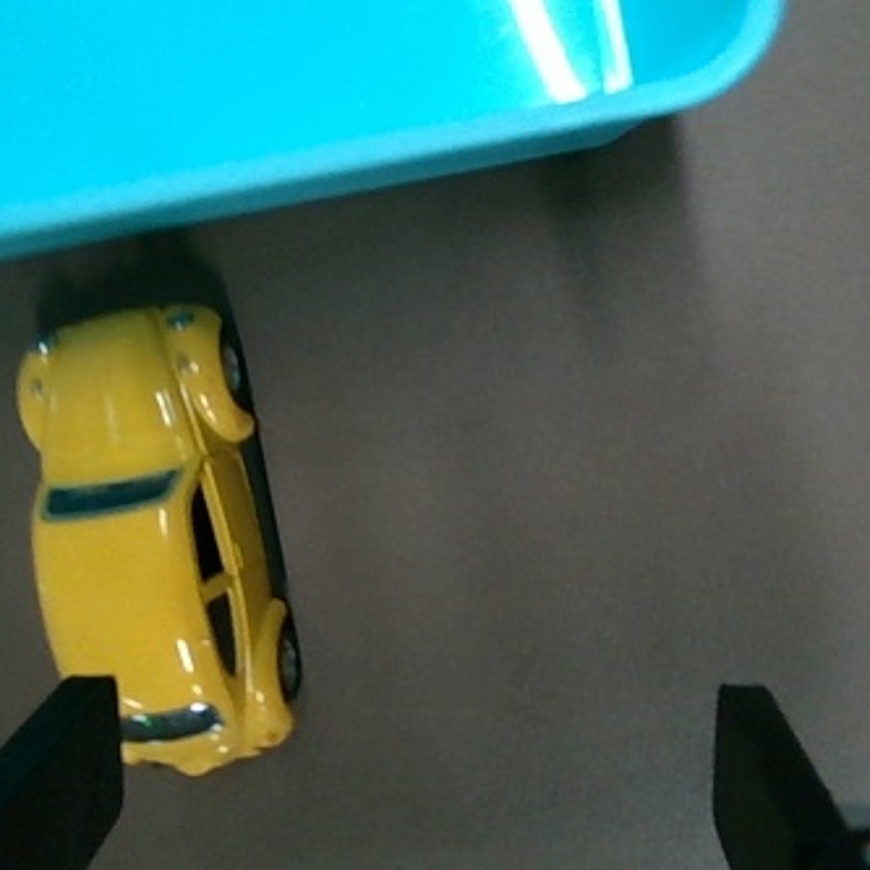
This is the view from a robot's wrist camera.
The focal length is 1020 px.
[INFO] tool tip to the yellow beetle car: 3 inches.
